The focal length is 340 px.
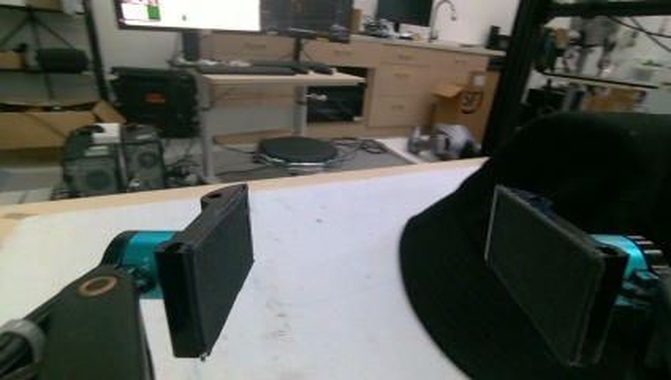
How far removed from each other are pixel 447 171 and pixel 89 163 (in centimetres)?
130.4

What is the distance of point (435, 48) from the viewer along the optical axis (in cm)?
319.4

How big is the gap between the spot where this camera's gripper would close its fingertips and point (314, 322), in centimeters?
16.0

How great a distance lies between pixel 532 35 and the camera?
1.31m

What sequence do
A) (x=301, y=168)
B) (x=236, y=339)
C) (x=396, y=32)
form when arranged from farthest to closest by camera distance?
(x=396, y=32) > (x=301, y=168) > (x=236, y=339)

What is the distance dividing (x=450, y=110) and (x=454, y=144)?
82.9cm

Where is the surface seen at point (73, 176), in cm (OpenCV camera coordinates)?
(-96.4, -5.0, 125.3)

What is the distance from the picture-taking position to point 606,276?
6.4 cm

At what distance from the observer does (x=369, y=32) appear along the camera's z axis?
292.4 cm

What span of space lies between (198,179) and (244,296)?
1.77m

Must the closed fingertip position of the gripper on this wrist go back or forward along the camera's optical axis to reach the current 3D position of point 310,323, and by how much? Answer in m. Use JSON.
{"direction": "forward", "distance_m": 0.130}

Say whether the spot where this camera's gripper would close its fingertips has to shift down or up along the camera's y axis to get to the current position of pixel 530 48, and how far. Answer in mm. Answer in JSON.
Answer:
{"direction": "up", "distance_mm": 558}

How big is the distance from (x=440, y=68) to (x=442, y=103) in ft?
1.19

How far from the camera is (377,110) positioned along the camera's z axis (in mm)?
3137

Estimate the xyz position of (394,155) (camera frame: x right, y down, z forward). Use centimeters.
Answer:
(47.3, -27.3, 275.6)

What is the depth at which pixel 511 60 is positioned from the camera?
4.455 feet

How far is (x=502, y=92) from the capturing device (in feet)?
4.64

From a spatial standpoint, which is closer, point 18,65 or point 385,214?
point 385,214

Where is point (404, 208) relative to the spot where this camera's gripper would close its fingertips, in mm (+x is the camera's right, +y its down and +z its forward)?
(76, 15, 314)

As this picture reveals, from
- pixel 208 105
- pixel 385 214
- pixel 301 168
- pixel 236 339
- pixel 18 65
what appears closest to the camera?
pixel 236 339

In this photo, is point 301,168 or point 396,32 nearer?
point 301,168

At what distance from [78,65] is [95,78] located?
125 mm

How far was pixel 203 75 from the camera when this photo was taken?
4.514 ft

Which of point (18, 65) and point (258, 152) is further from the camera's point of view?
point (18, 65)

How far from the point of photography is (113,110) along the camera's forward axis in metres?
2.41

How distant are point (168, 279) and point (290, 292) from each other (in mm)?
214

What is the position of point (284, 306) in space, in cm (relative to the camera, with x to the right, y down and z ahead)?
(-3.9, 8.7, 25.7)
